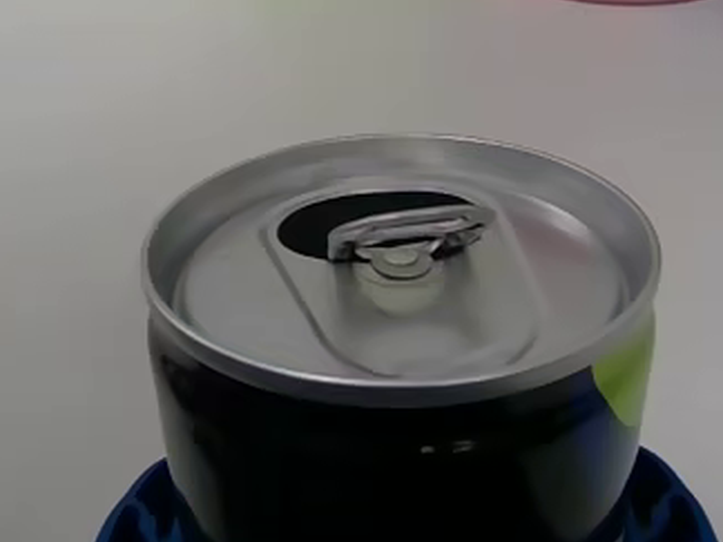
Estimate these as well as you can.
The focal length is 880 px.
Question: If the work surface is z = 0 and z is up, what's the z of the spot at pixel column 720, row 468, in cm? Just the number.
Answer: 0.0

